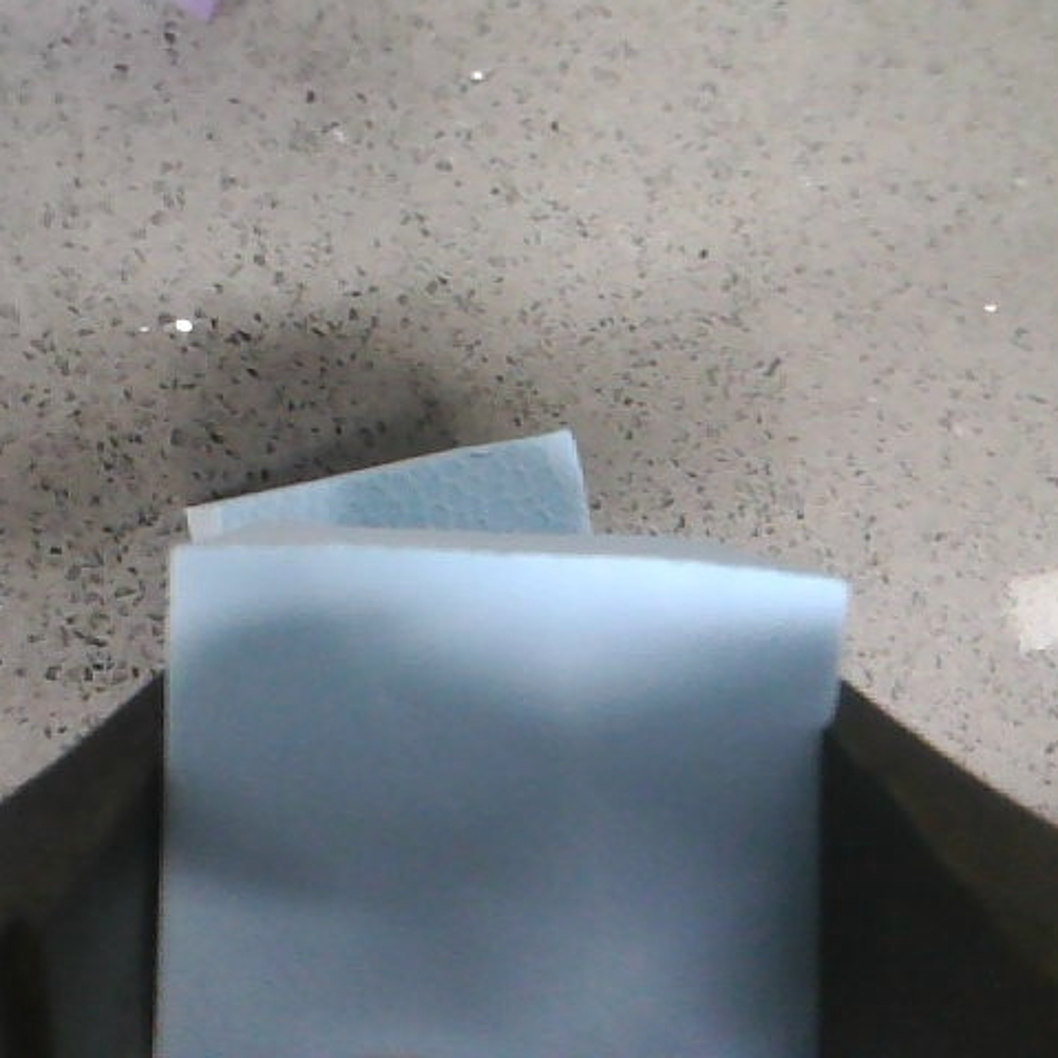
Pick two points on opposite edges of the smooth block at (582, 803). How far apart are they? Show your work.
Physical span ≈ 5.8 cm
Endpoints: (169, 790), (816, 811)
Span in pixels = √((816 - 169)² + (811 - 790)²) = 647 px
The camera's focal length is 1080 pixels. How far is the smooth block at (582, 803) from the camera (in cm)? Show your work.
Depth = focal length × physical span / span in pixels = 1080 × 5.8 / 647 = 9.7 cm
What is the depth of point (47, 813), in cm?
8.3
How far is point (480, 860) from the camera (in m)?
0.096
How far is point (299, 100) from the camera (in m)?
0.226
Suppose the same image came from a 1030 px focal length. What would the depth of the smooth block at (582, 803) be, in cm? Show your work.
Depth = focal length × physical span / span in pixels = 1030 × 5.8 / 647 = 9.2 cm
